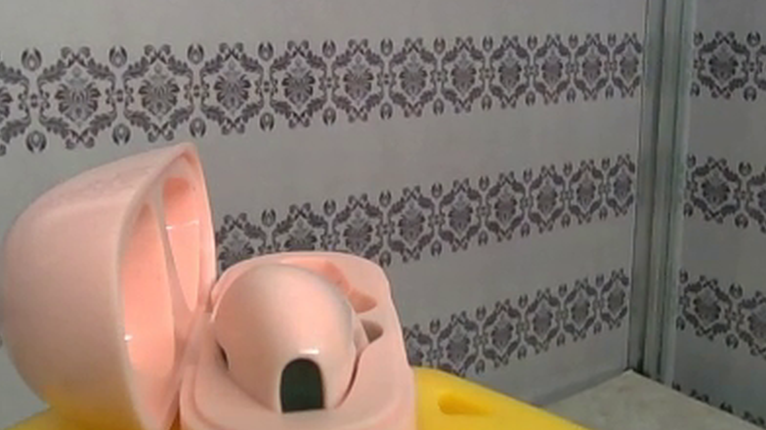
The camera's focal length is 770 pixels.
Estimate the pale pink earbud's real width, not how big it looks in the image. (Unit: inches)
0.5
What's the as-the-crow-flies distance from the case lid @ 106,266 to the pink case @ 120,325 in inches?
0.2
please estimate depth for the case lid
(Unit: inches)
2.4
